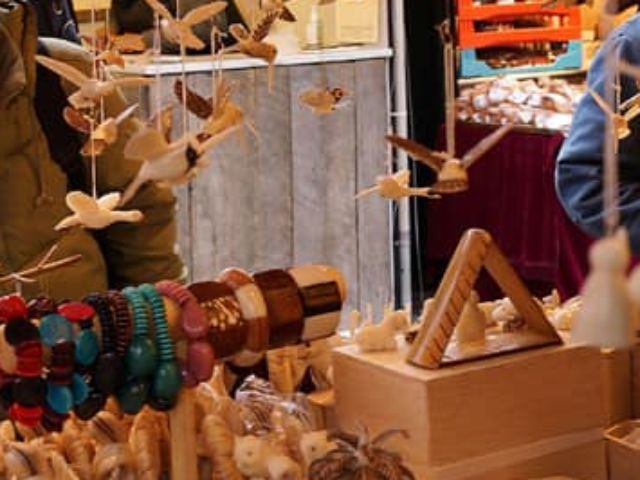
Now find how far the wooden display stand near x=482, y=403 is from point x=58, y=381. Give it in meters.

0.41 m

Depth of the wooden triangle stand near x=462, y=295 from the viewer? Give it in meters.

2.01 m

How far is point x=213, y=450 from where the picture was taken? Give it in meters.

1.93 m

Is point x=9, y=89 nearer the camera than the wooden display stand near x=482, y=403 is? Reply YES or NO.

NO

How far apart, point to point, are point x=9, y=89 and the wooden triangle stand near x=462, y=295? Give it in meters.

0.66 m

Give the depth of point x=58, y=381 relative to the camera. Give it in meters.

1.82 m

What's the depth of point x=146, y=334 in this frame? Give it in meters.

1.86 m

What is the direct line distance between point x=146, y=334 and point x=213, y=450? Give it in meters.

0.14 m

